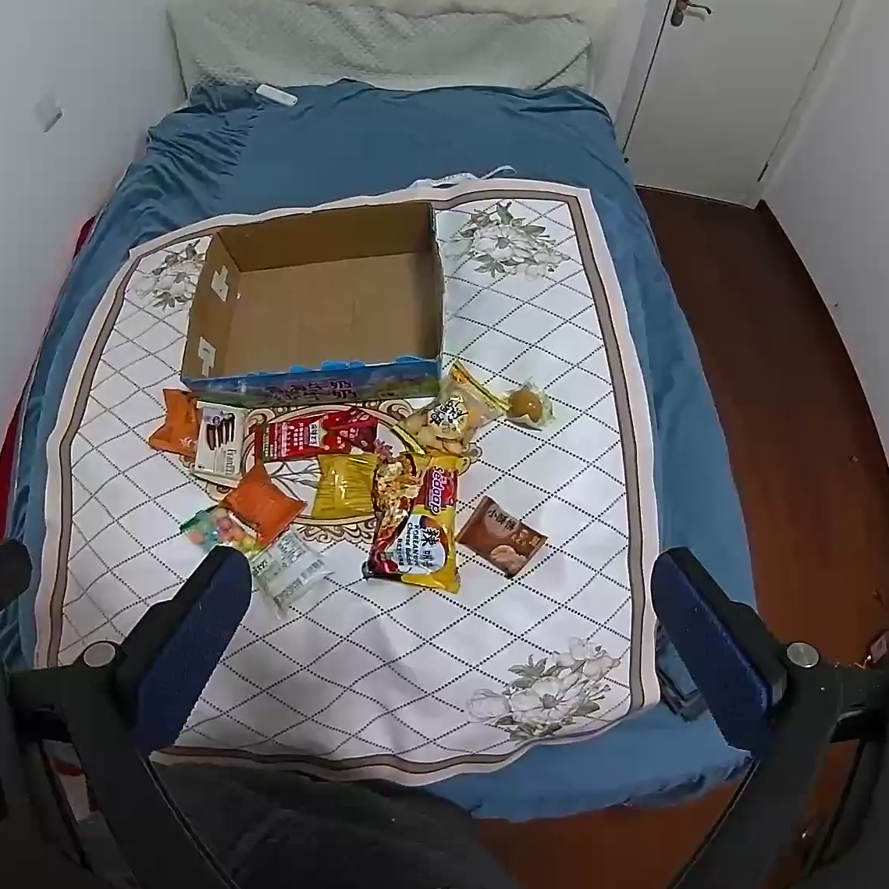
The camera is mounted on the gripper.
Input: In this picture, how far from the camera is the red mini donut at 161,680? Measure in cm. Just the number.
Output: not in this picture
Input: From the camera, how far is the large noodle packet? Measure in cm. Just the number.
Output: 47.1
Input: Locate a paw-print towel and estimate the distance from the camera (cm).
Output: not visible
Input: From where this photo was taken, how far away is the yellow packet at 341,484? Measure in cm. Just the number.
Output: 50.3
